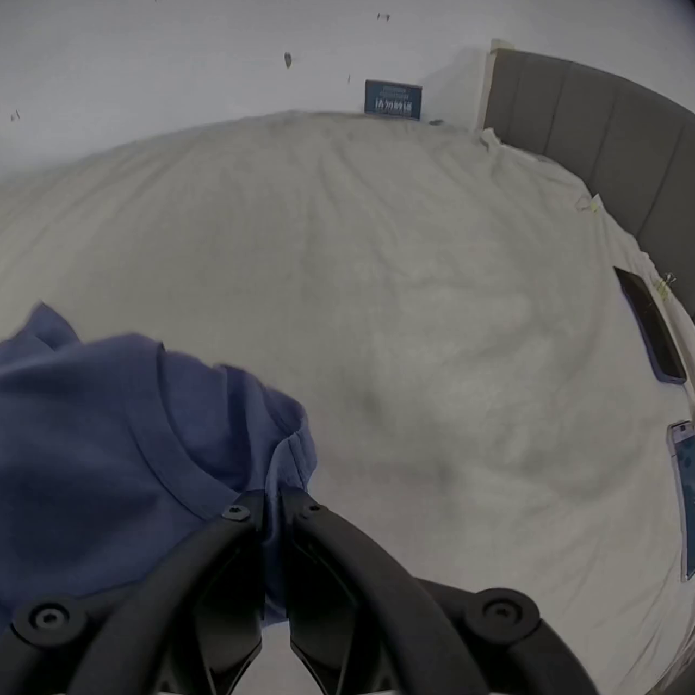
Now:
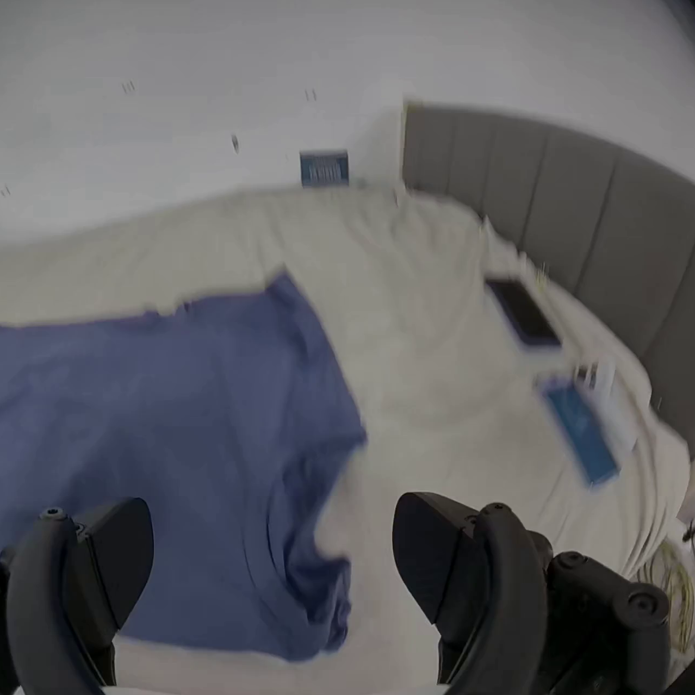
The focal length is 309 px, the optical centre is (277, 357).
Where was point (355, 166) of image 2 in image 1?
[429, 103]
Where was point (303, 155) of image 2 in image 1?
[369, 83]
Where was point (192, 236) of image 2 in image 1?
[230, 154]
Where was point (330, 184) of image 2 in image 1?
[399, 117]
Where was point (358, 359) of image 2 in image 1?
[494, 370]
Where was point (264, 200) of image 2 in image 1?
[322, 125]
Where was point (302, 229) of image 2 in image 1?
[379, 158]
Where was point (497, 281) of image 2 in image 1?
[624, 278]
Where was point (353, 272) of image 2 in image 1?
[463, 223]
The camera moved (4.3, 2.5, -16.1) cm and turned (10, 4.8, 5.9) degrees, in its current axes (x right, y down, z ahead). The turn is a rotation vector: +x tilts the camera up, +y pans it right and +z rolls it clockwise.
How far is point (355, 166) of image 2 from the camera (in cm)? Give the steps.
In image 1: (429, 103)
Lens distortion: too large to triangulate
Estimated depth ~ 98.8 cm
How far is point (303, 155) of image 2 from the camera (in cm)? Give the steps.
In image 1: (369, 83)
Lens distortion: too large to triangulate
Estimated depth ~ 95.4 cm
